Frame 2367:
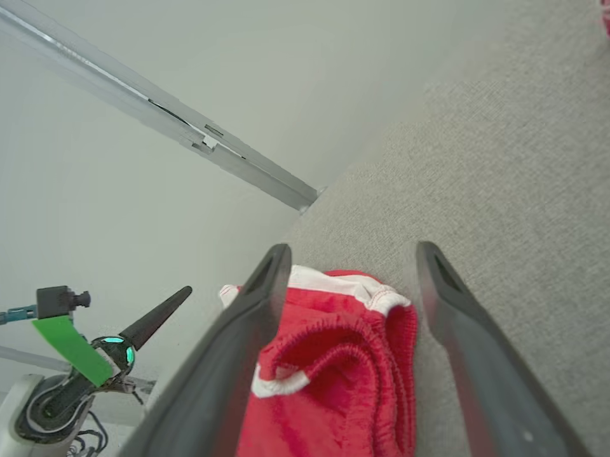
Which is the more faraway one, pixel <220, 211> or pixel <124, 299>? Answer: pixel <124, 299>
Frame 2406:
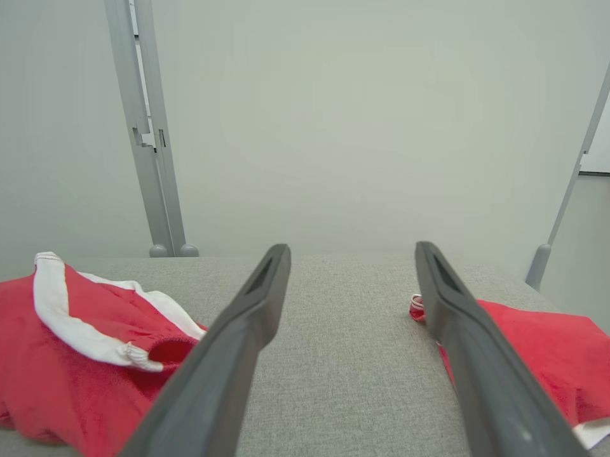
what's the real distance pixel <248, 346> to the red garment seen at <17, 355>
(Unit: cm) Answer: 26.0
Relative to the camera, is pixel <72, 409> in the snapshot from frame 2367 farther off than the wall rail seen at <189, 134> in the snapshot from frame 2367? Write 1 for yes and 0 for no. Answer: 0
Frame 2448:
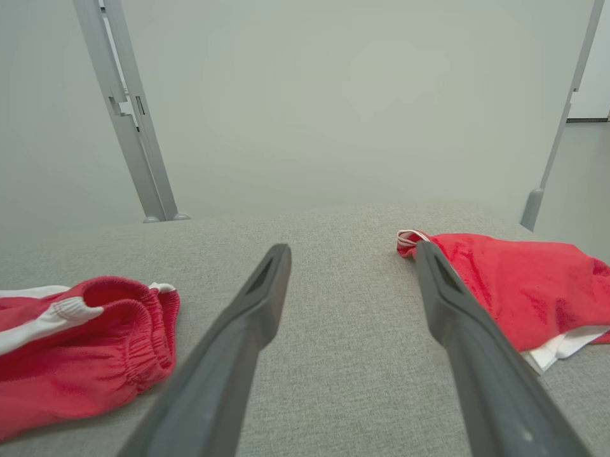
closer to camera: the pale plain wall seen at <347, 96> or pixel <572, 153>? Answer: pale plain wall seen at <347, 96>
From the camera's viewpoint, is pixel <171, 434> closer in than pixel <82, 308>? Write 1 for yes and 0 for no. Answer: 1
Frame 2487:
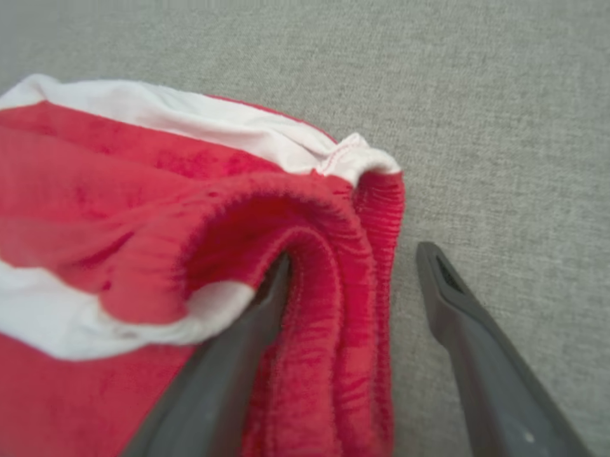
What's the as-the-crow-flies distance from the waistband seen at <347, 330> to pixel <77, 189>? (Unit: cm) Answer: 10.4
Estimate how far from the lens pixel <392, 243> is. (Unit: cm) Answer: 9.5
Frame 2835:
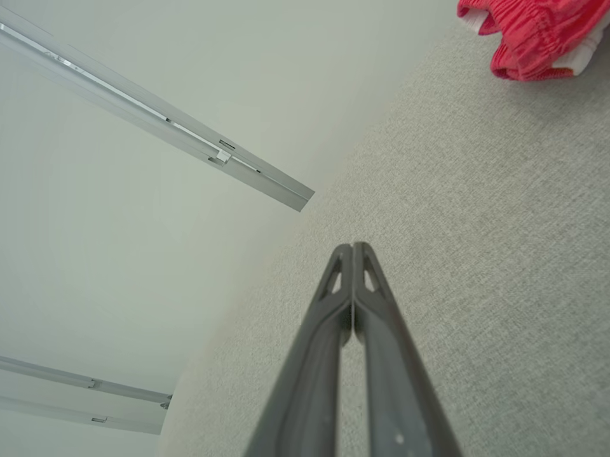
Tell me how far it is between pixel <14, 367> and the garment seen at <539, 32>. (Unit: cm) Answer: 151.6
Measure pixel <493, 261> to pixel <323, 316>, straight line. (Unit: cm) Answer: 12.6
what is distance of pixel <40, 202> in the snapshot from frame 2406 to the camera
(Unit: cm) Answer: 73.2
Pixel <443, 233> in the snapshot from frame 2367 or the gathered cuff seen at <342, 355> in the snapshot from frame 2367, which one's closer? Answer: gathered cuff seen at <342, 355> in the snapshot from frame 2367
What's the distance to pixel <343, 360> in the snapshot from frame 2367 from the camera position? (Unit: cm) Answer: 16.1
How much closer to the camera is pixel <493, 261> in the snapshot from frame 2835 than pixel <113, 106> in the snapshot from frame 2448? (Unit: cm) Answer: 50.3
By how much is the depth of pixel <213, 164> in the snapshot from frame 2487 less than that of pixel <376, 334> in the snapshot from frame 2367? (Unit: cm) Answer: 3.7
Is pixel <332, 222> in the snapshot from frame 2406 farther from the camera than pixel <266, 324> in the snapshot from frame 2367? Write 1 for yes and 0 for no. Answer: 1
